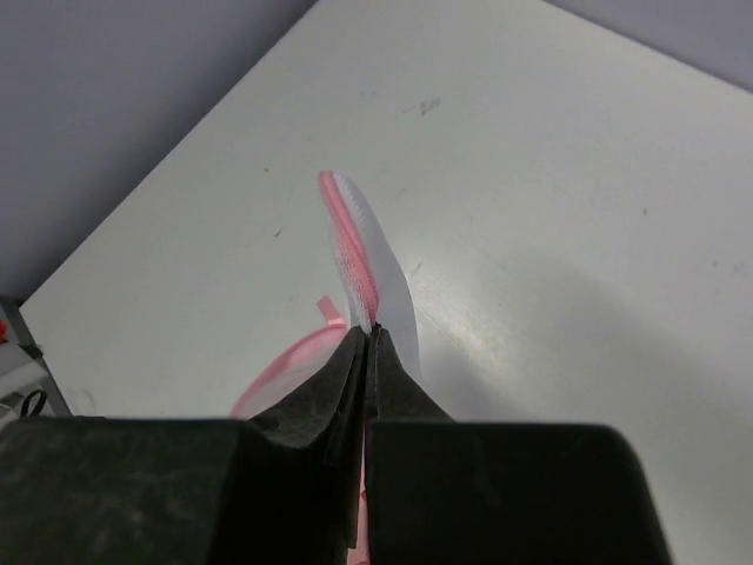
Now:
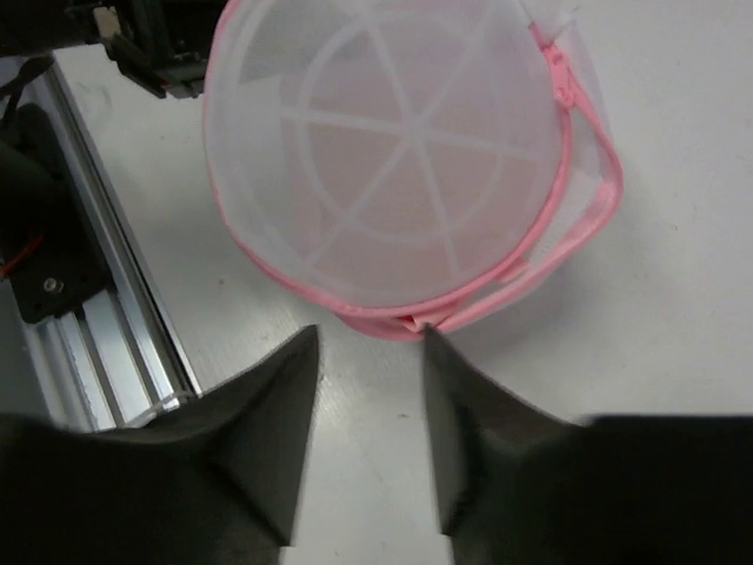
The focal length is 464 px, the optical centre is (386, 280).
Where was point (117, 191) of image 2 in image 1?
hidden
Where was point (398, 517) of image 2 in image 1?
out of view
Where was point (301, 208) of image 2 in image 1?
out of view
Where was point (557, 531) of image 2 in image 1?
on the gripper
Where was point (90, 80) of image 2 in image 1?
[74, 381]
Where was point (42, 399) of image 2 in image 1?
out of view
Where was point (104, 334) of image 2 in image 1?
out of view
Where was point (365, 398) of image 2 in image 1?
out of view
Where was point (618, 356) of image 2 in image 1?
out of view
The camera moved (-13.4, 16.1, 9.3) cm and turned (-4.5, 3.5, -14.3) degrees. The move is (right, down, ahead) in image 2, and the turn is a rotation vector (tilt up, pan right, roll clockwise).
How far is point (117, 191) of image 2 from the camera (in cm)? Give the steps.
Match in image 1: hidden, so can't triangulate
Depth ≈ 37.5 cm
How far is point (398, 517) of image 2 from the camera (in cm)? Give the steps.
Match in image 1: out of view, so can't triangulate
Depth ≈ 27.0 cm
